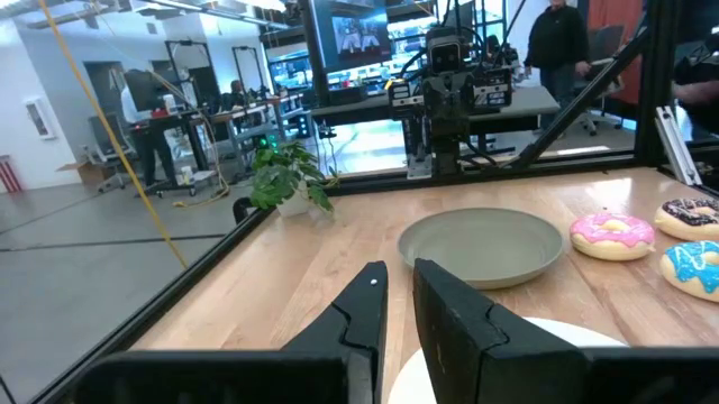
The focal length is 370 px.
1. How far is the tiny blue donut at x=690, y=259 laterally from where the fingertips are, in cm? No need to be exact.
It's 30 centimetres to the right.
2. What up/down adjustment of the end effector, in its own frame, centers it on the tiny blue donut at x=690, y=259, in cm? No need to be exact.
Move the gripper 11 centimetres down.
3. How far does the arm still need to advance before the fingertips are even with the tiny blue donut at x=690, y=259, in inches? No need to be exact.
8 inches along the approach axis.
